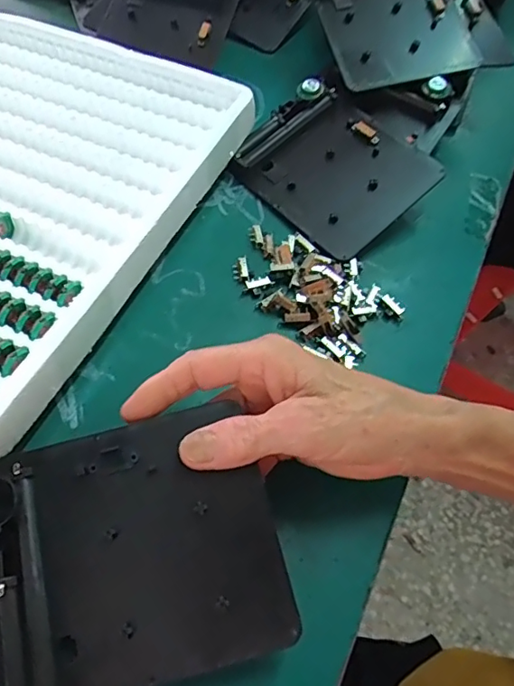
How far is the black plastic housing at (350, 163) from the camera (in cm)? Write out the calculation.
Edges: (272, 116), (395, 221)
True span: about 12.1 cm
Span in the image = sqrt((395 - 272)^2 + (221 - 116)^2) = 162 px
Focal length: about 540 px
Distance from the camera = focal length * true span / span in the image = 540 * 12.1 / 162 = 40.3 cm
